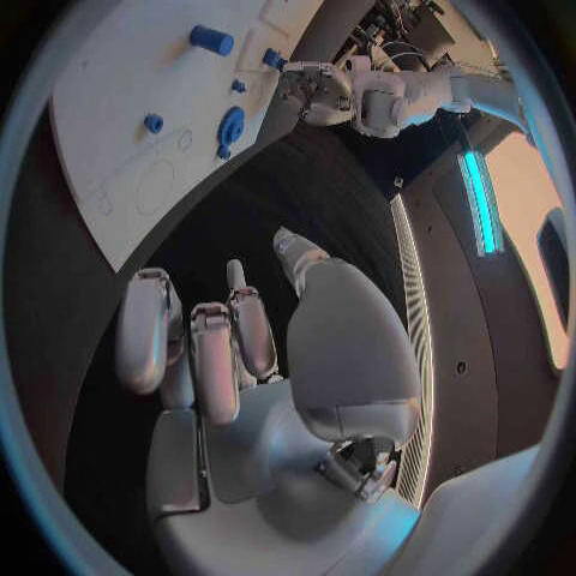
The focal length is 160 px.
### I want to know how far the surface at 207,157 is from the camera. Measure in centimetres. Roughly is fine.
23 cm.

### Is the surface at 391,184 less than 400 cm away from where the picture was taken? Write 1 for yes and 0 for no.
1

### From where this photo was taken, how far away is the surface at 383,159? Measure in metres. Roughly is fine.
1.88 m.

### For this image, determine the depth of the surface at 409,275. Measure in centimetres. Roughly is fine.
145 cm.

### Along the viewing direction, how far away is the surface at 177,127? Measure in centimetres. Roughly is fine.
13 cm.

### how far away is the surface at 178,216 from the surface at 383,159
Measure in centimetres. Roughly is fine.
276 cm.

